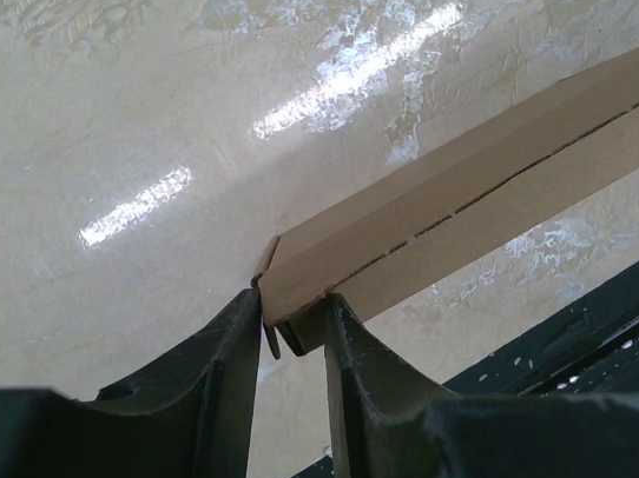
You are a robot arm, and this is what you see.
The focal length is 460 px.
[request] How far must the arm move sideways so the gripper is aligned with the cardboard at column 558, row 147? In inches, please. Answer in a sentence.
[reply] The lateral shift required before the jaws line up with the cardboard is 3.3 inches right.
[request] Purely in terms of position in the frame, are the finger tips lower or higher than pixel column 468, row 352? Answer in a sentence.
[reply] The finger tips are higher in the frame.
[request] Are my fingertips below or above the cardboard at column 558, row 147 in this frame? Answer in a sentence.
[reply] The fingertips appear below the cardboard at column 558, row 147 in the frame.
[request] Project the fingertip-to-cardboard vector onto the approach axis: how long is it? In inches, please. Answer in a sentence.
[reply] Measured along the approach axis, the fingertips are short of the cardboard by 1.3 inches.
